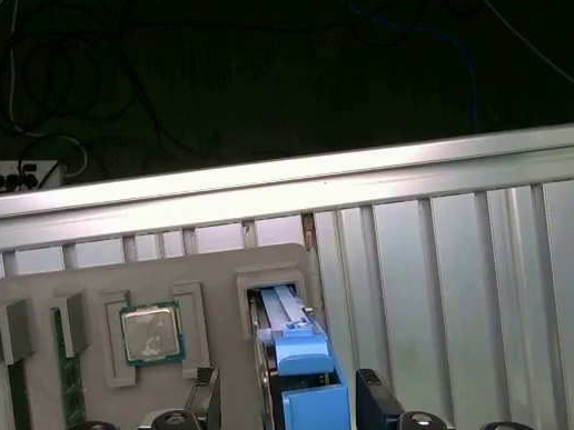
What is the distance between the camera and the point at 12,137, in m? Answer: Around 1.071 m.
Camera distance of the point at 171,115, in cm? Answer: Around 110.1 cm.
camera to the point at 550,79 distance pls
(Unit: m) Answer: Around 1.198 m.
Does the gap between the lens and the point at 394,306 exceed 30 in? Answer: No.
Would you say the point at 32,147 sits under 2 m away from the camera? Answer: Yes.
